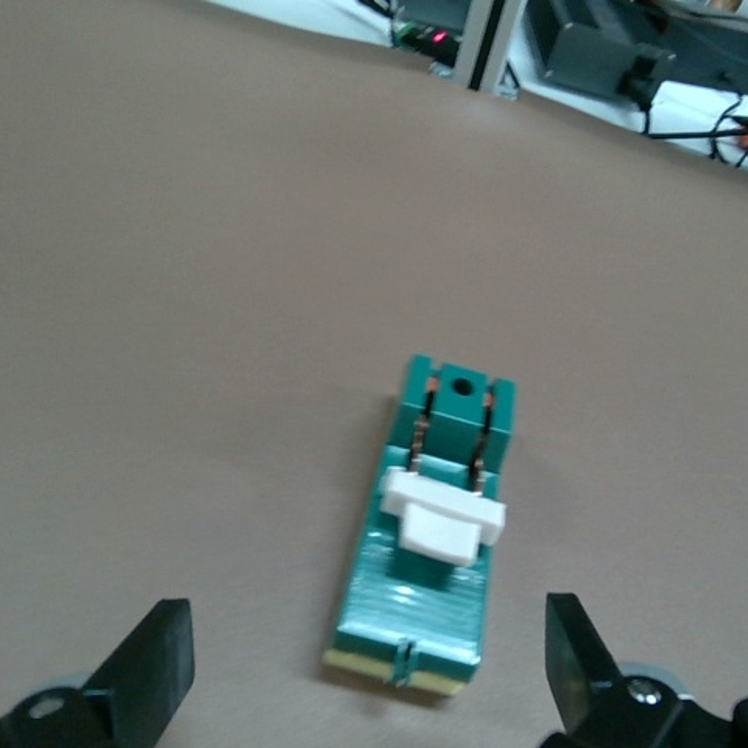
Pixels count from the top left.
1. What's the planar correction from the current tool axis to the switch located at column 427, row 532 in cm?
right 1.5 centimetres, up 1.7 centimetres
2. How far is the switch located at column 427, row 532 beyond where the jaws currently end, along the gripper axis in cm?
1.3 centimetres
